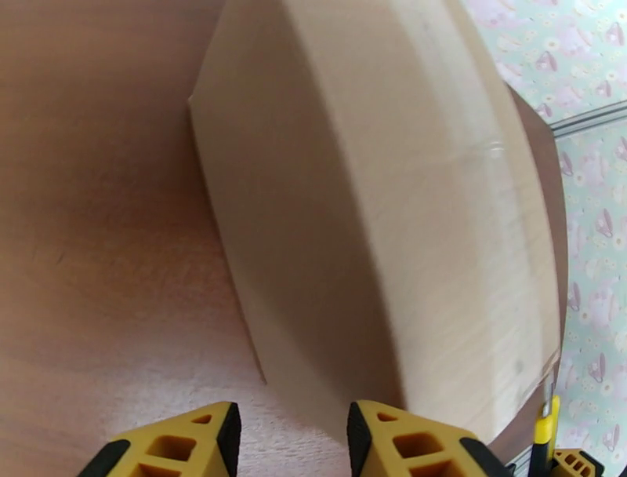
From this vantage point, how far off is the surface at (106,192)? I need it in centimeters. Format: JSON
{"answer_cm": 20.1}
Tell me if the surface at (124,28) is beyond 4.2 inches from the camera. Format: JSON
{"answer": true}
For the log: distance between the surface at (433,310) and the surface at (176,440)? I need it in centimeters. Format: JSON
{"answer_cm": 8.0}
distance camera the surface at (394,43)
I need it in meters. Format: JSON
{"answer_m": 0.095}
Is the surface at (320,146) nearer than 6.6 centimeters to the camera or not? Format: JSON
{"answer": false}
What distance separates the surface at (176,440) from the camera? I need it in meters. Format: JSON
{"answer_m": 0.066}
